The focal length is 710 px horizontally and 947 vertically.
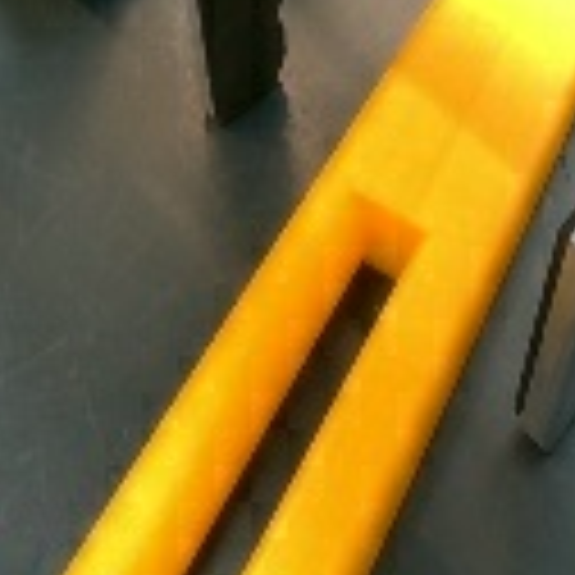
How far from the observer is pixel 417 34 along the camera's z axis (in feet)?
0.53

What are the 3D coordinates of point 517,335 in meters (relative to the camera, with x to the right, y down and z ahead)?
(0.046, 0.007, 0.138)

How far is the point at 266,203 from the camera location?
0.16 meters

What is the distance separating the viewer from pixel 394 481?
0.11 m

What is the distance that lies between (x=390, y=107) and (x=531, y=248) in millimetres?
37

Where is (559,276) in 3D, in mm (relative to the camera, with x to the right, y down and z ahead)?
(39, -1, 100)

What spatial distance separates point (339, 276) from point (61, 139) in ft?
0.25

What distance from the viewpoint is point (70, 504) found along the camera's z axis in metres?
0.13

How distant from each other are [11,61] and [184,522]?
115mm

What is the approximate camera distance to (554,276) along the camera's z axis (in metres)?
0.10

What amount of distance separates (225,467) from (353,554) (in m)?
0.03

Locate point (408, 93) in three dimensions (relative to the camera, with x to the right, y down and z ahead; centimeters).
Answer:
(2.6, -3.1, 15.1)

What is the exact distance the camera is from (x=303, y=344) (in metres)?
0.13

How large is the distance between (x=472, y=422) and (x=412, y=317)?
0.067ft

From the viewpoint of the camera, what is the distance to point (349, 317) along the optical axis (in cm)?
14.3

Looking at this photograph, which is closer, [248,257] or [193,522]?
[193,522]

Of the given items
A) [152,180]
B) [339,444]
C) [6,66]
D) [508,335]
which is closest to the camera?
[339,444]

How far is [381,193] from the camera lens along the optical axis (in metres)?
0.14

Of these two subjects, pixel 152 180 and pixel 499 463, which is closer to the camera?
pixel 499 463

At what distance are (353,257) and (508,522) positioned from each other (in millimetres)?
47

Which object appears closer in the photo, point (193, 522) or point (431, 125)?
point (193, 522)

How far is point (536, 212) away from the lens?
153mm

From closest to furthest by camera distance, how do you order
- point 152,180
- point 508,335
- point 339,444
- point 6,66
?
point 339,444
point 508,335
point 152,180
point 6,66
